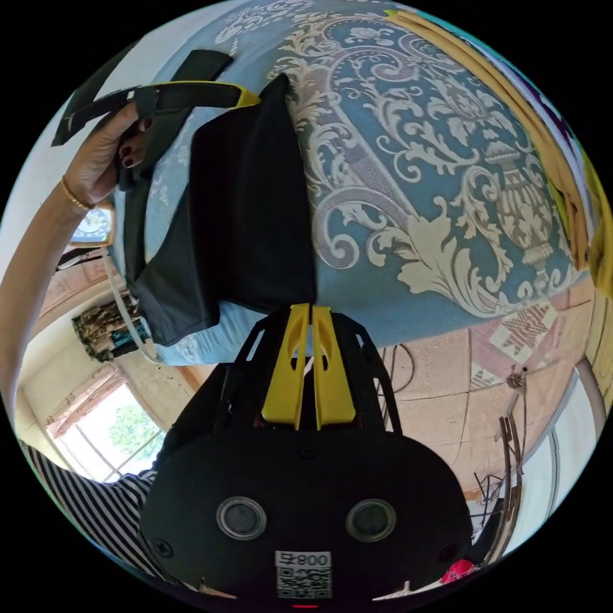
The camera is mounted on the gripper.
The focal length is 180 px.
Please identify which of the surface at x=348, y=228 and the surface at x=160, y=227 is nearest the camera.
The surface at x=348, y=228 is closest.
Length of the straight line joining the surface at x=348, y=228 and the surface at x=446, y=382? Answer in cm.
They're about 98.1 cm apart.
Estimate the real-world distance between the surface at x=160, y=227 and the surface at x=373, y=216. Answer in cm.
It comes to 45.0 cm.
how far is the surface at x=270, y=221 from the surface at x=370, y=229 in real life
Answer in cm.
Straight line: 9.7 cm.
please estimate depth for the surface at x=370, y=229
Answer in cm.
Roughly 13.3 cm from the viewpoint.
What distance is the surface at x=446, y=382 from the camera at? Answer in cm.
70.2 cm.
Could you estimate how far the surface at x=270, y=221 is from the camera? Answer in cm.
Depth: 16.6 cm.
